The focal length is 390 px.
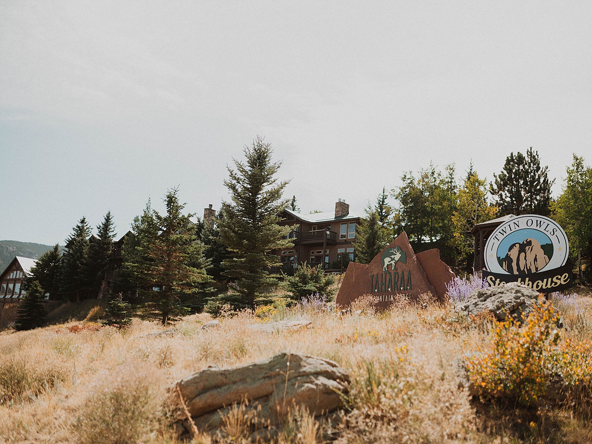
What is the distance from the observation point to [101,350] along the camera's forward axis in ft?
31.7

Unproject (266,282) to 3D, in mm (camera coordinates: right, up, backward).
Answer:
(-1528, -3187, -20413)

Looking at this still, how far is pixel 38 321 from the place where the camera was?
3577 centimetres

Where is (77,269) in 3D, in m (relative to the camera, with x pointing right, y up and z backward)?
(-23.87, -5.27, -42.84)

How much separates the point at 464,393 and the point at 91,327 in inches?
891

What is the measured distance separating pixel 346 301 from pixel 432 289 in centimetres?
378

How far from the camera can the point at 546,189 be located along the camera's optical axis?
113 ft

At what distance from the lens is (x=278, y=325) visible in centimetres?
945

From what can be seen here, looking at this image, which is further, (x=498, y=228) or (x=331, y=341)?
(x=498, y=228)

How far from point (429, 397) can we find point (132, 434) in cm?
377

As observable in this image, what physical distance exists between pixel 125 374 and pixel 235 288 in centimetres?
1599

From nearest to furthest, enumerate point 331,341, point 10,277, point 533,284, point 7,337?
1. point 331,341
2. point 533,284
3. point 7,337
4. point 10,277

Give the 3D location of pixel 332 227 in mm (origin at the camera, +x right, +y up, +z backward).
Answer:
(4285, -693, -45225)

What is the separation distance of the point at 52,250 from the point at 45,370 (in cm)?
4771

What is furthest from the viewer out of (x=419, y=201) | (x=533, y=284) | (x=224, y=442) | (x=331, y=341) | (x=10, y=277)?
(x=10, y=277)

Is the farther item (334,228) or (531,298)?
(334,228)

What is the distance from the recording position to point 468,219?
35778 mm

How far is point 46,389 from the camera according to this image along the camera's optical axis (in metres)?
7.25

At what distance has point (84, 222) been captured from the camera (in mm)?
48846

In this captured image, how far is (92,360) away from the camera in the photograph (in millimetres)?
8704

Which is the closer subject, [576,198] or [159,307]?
[159,307]

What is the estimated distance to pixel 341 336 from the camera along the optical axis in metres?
7.63

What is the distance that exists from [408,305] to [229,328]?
542 centimetres
